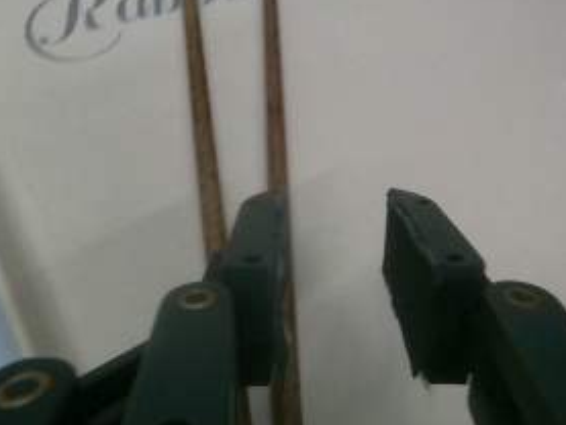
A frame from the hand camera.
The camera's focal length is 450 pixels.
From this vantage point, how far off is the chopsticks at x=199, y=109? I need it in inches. 5.6 in.
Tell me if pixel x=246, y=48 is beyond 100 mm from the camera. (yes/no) Yes.
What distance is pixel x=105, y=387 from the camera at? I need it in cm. 6.3 cm.
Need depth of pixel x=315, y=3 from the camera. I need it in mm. 177 mm.
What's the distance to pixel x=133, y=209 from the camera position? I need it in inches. 5.0 in.
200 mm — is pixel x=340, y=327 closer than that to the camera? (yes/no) Yes.
